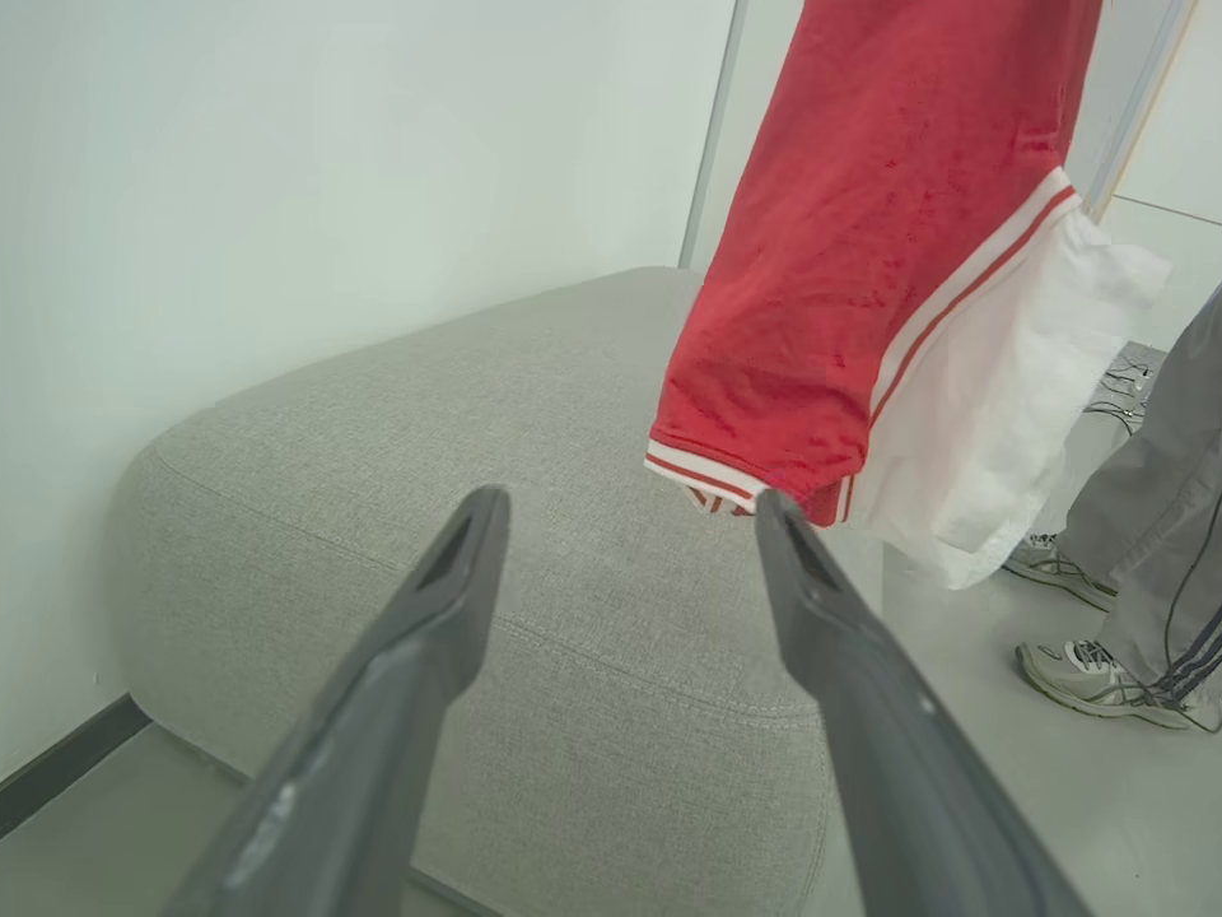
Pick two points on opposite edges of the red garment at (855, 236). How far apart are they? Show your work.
Real size ≈ 11.4 cm
Edges: (737, 192), (986, 286)
Size in pixels = sqrt((986 - 737)^2 + (286 - 192)^2) = 266 px
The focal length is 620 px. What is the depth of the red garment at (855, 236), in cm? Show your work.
Distance = focal length * real size / size in pixels = 620 * 11.4 / 266 = 26.6 cm
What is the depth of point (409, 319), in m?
0.73
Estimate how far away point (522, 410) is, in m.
0.50
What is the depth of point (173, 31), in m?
0.39
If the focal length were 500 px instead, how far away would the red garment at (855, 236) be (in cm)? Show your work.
Distance = focal length * real size / size in pixels = 500 * 11.4 / 266 = 21.4 cm
